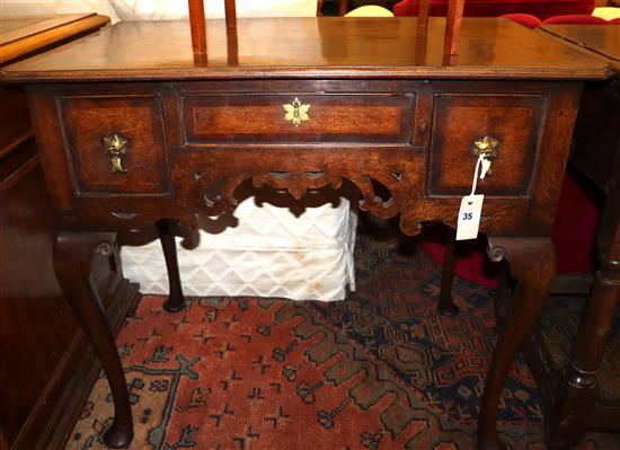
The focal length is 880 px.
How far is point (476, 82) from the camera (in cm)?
118.0
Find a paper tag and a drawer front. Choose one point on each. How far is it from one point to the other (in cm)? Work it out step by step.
Paper tag: at (469, 217), depth: about 124.3 cm
Drawer front: at (310, 116), depth: about 120.6 cm
Gap in the image plane: about 26.4 cm
Depth gap = 124.3 - 120.6 = 3.7 cm
Straight-line distance = sqrt(gap in the image plane^2 + depth gap^2) = sqrt(26.4^2 + 3.7^2) = 26.7 cm
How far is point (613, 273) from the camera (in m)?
1.273
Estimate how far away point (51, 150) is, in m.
1.238
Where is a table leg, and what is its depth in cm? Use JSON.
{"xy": [170, 266], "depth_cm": 168.9}
